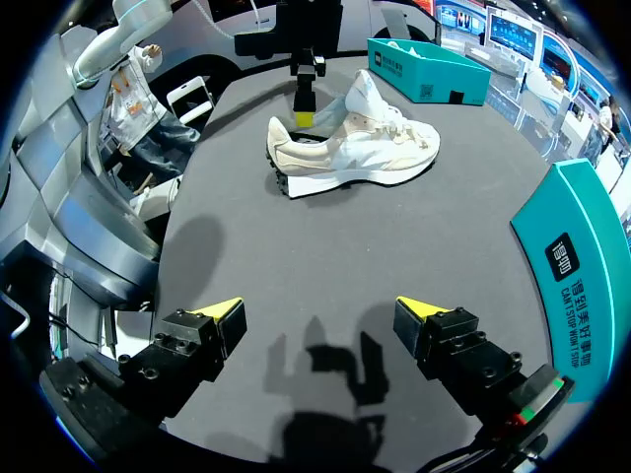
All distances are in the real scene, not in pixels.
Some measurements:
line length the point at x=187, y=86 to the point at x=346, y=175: 230.5 centimeters
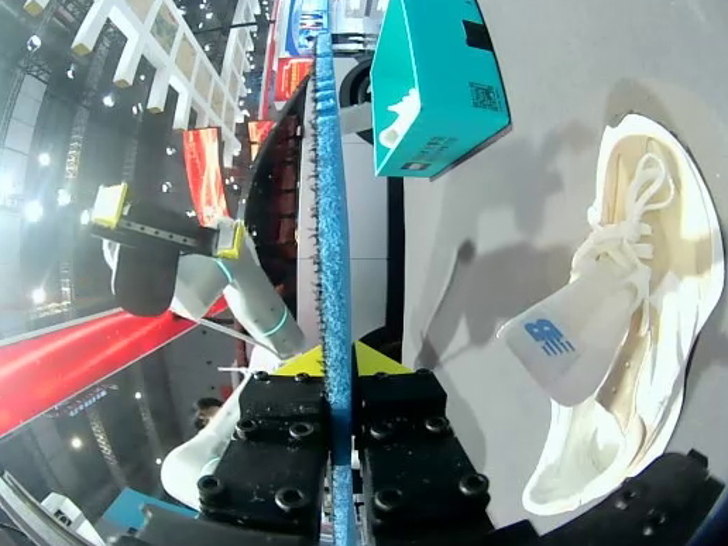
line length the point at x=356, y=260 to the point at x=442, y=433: 258.4 centimeters
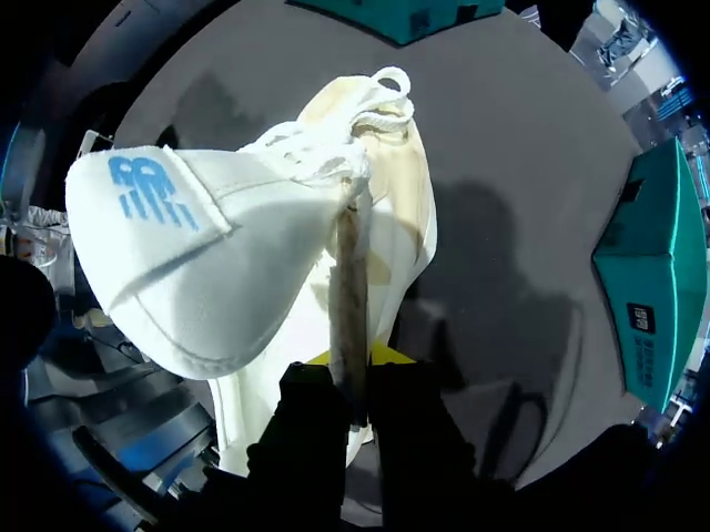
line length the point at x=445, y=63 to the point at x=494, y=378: 41.2 centimeters
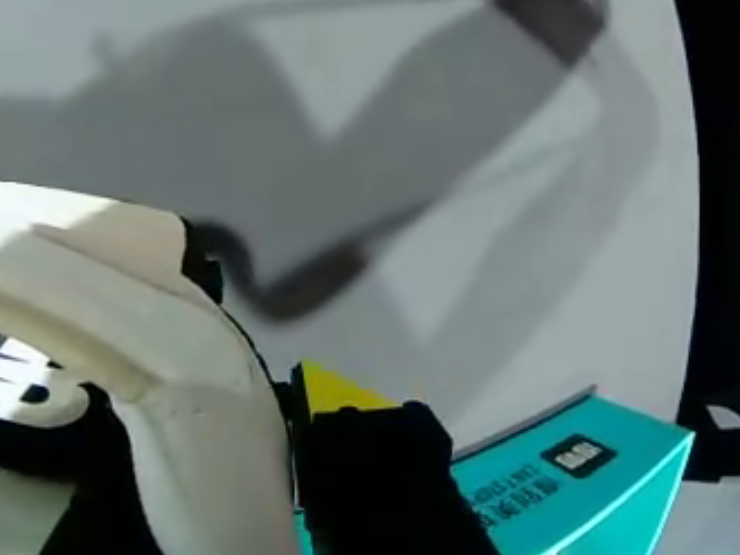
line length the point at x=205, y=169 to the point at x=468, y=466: 31.9 centimeters
